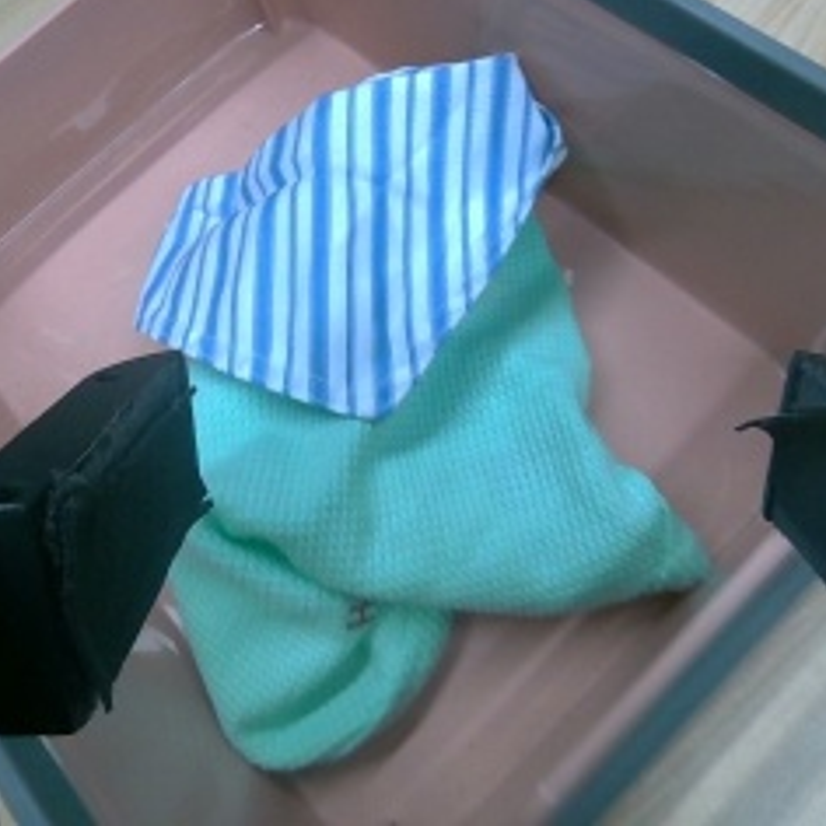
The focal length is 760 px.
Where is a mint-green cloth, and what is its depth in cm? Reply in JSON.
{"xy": [456, 495], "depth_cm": 18.2}
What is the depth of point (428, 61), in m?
0.249
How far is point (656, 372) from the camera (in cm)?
21.8
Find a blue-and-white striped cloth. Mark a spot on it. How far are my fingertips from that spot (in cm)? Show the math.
Where the fingertips would meet: pixel (495, 419), depth: about 11.2 cm
Blue-and-white striped cloth: pixel (362, 250), depth: about 19.3 cm
Forward = object depth - fingertip depth = 19.3 - 11.2 = 8.1 cm
Right of the fingertips: about -2.6 cm
Down from the fingertips: about -4.2 cm
Total distance = sqrt(forward^2 + right^2 + down^2) = sqrt(8.1^2 + (-2.6)^2 + (-4.2)^2) = 9.5 cm
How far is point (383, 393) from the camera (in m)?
0.180
